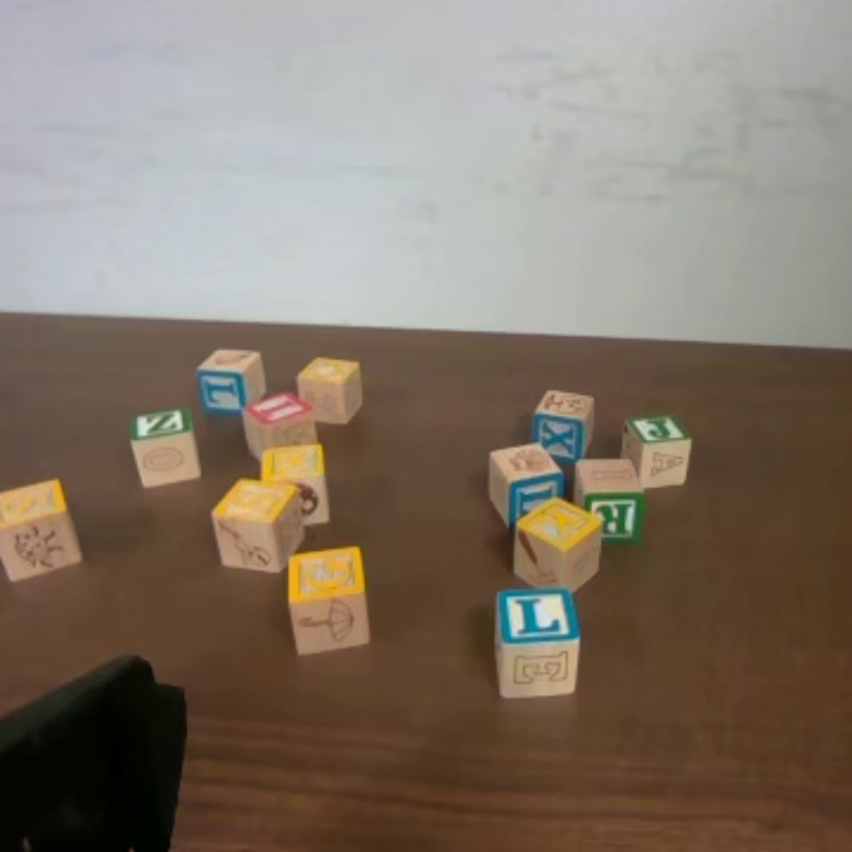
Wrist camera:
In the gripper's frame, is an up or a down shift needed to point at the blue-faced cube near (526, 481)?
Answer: It's down.
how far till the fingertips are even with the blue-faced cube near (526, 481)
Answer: About 28.0 centimeters, forward only.
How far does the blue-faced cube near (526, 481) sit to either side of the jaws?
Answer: I'd say 0.8 centimeters to the left.
